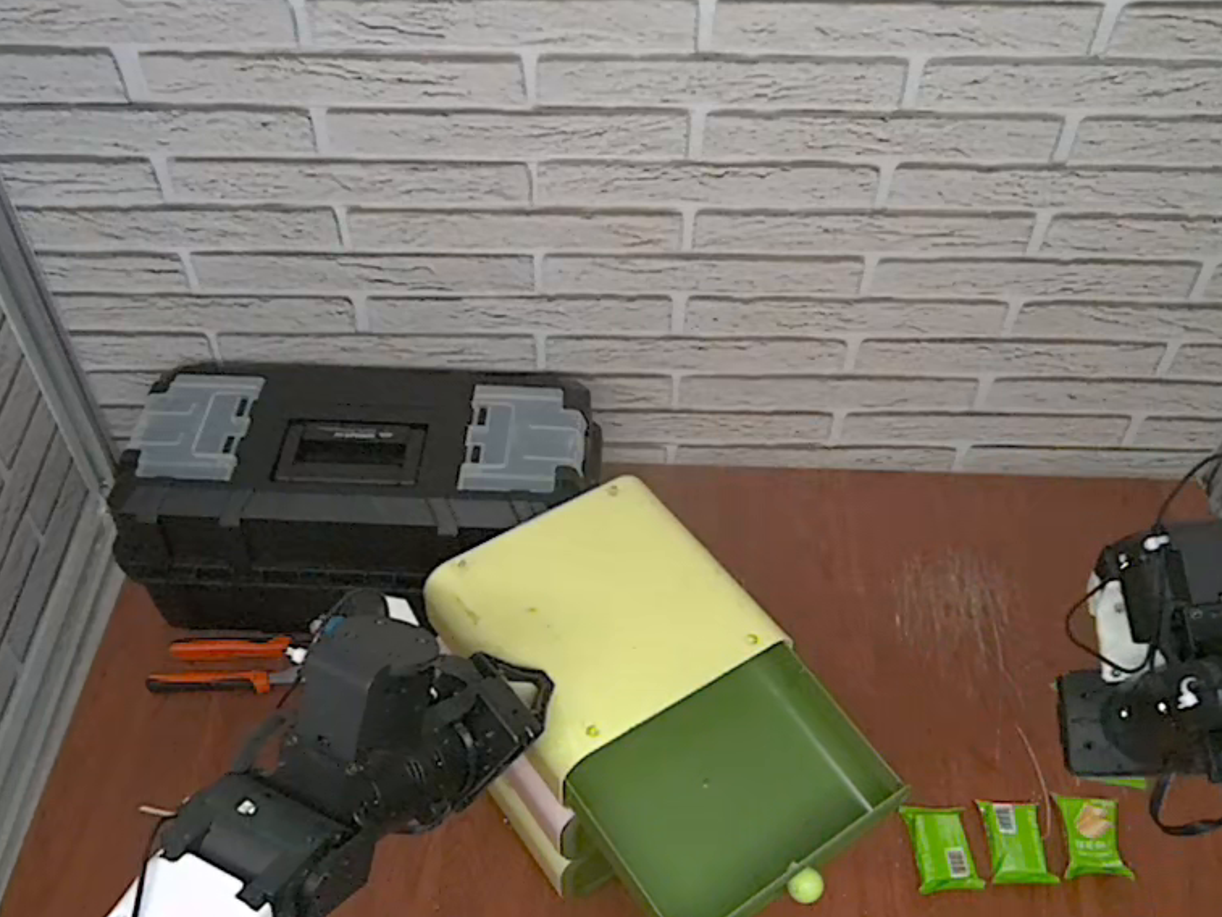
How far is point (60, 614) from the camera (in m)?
1.173
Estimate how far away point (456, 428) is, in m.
1.021
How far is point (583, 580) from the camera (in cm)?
86.0
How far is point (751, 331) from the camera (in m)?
1.139
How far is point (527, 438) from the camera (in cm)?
101.9
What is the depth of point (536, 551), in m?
0.878
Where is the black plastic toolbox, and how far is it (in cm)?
(241, 498), 97.2 cm
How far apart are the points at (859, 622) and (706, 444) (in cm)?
26.2
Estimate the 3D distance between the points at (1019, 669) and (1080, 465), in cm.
30.2
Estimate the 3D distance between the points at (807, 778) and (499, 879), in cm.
27.4
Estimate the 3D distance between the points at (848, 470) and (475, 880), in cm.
59.8
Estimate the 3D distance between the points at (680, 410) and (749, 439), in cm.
8.3
